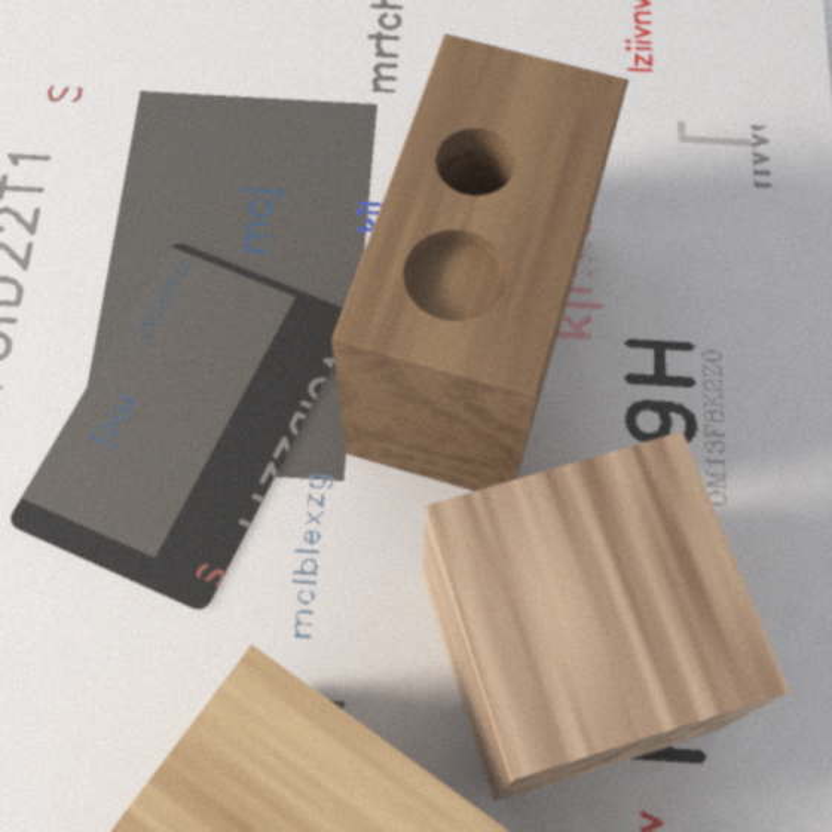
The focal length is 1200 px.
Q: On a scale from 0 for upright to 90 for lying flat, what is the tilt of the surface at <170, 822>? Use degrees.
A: 90
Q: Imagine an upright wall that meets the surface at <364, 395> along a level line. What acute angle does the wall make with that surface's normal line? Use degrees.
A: 90
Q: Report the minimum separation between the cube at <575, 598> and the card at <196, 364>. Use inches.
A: 1.7
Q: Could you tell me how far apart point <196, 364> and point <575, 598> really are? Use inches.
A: 4.9
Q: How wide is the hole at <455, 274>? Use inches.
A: 0.8
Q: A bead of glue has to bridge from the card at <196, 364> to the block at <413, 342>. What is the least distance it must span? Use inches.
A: 0.4
